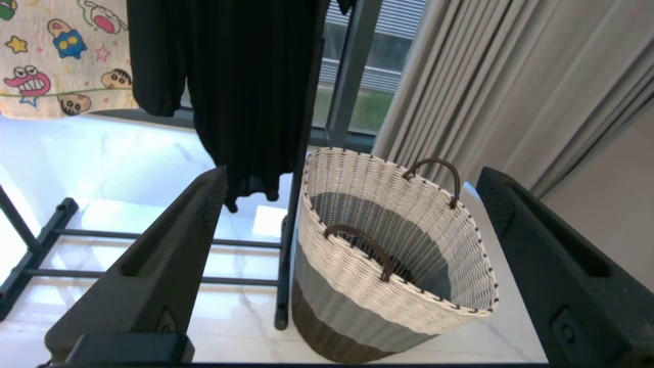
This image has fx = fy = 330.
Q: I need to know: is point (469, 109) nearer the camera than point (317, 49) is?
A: No.
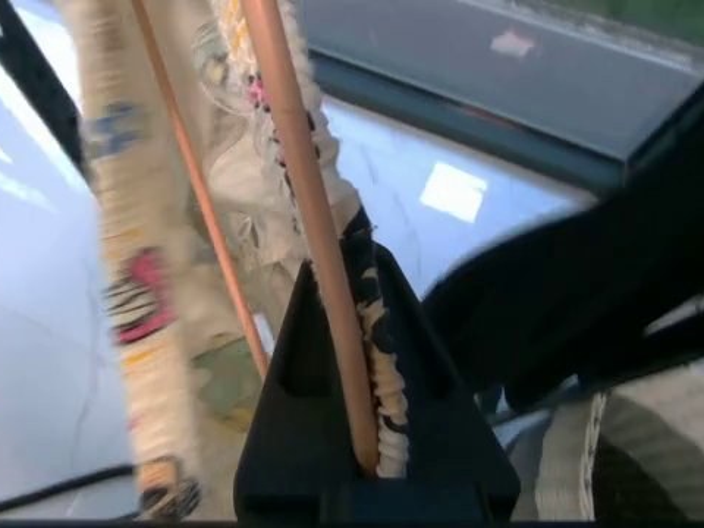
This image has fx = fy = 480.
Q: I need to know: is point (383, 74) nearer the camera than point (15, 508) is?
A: No.
